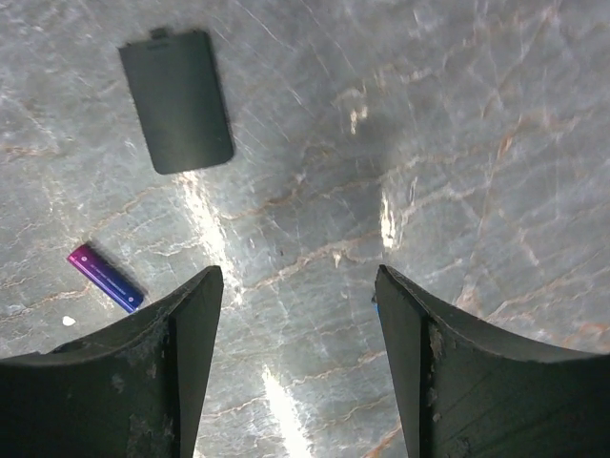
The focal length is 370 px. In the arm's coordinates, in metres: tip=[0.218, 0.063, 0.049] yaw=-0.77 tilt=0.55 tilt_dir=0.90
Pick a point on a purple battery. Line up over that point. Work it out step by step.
Purple battery: pixel (83, 258)
Spot straight below the gripper: (302, 238)
Offset right in the picture ≈ -0.111 m
Offset up in the picture ≈ -0.009 m
Picture right, in the arm's axes = (cos(yaw), sin(yaw)) = (cos(-0.77), sin(-0.77)) = (0.718, -0.696)
Picture up, in the arm's axes = (-sin(yaw), cos(yaw)) = (0.696, 0.718)
Move = offset right * picture right + offset up * picture up = -0.111 * (0.718, -0.696) + (-0.009) * (0.696, 0.718) = (-0.086, 0.071) m
Target = tip + move = (0.218, 0.063) + (-0.086, 0.071) = (0.132, 0.134) m
Length of the move = sqrt((-0.086)^2 + 0.071^2) = 0.112 m
Lined up to begin with (within 0.02 m)? 0.112 >= 0.02, so no
